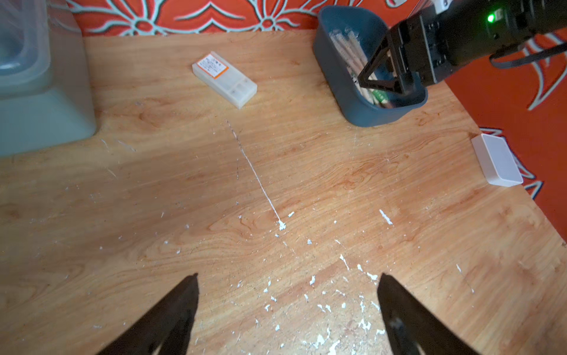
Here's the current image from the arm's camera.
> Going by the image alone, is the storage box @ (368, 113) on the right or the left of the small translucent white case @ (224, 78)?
Right.
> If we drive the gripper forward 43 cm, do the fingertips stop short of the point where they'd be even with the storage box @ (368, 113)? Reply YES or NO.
NO.
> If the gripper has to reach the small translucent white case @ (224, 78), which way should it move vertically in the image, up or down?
Up.
